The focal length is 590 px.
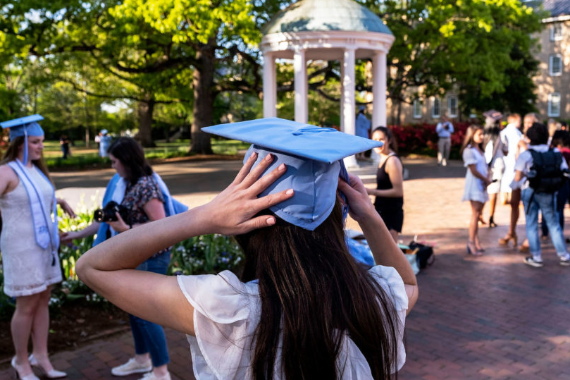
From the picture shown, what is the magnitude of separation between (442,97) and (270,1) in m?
9.66

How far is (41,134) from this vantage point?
14.5 feet

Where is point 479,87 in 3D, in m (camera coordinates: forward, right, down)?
(26.83, 8.81, -4.66)

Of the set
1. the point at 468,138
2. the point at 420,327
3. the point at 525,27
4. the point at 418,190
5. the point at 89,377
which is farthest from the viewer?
the point at 525,27

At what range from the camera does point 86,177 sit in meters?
19.6

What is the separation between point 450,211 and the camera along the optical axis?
39.6 feet

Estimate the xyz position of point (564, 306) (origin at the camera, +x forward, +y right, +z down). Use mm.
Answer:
(6184, 2932, 1219)

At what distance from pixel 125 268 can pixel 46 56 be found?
2333 centimetres

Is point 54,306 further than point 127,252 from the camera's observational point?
Yes

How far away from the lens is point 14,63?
21724 mm

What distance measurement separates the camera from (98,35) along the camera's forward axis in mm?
22134

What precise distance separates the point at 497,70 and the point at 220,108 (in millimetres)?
18236

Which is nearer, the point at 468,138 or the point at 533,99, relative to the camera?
the point at 468,138

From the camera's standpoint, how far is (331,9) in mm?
17609

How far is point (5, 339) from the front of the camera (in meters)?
5.34

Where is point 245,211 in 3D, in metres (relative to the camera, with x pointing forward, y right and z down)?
(1.46, -0.10, 0.05)

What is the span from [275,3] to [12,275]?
19.9 metres

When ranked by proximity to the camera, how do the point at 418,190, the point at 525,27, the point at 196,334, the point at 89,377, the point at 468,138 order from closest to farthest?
the point at 196,334 → the point at 89,377 → the point at 468,138 → the point at 418,190 → the point at 525,27

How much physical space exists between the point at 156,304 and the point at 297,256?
400mm

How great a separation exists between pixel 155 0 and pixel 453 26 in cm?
1041

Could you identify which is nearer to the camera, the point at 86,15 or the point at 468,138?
the point at 468,138

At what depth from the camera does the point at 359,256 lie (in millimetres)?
2685

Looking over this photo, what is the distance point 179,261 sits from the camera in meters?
6.96
